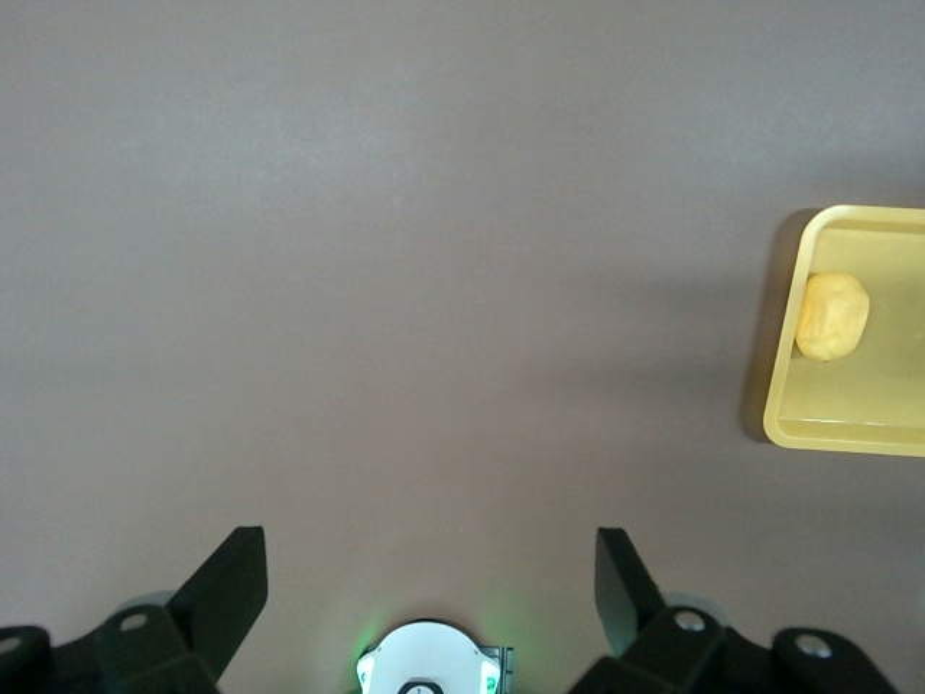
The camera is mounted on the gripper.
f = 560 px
Q: distance between the yellow plastic tray at pixel 859,404 and the potato at pixel 836,302? Give it in centimetres. Answer in a sentence.
The estimated distance from the potato at pixel 836,302 to the yellow plastic tray at pixel 859,404 is 14.9 centimetres.
Figure out the length of the potato. Give it in centimetres. Answer in a sentence.
The longest side of the potato is approximately 9.0 centimetres.
What is the distance between the camera and the yellow plastic tray? Give it in centimetres. Answer in a sentence.
The camera is separated from the yellow plastic tray by 63.2 centimetres.
